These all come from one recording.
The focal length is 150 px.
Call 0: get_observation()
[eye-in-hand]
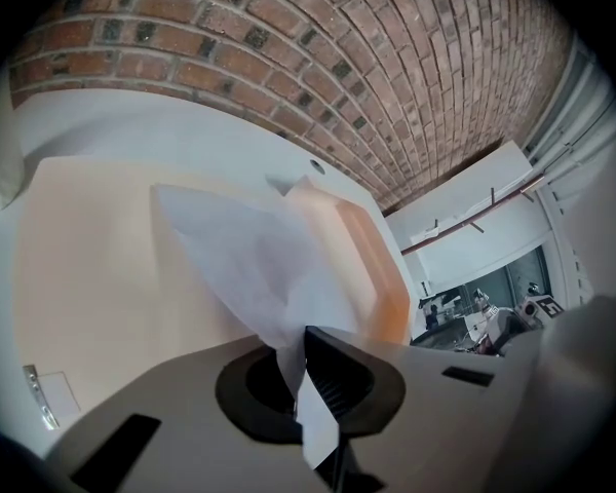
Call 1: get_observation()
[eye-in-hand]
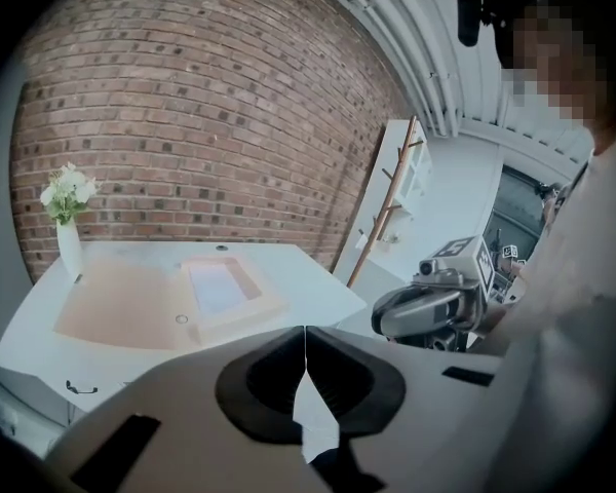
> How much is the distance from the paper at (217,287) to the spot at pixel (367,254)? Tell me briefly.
~80.5 cm
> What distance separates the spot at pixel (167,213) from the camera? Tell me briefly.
Approximately 52.5 cm.
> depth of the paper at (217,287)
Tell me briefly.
Somewhere near 43.5 cm.
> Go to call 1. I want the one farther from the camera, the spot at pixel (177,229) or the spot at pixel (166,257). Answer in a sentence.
The spot at pixel (177,229), it's more distant.
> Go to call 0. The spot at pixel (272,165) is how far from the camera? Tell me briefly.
27.3 cm.
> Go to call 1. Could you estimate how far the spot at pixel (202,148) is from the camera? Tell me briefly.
Roughly 51.1 cm.
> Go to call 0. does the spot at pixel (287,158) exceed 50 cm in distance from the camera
No
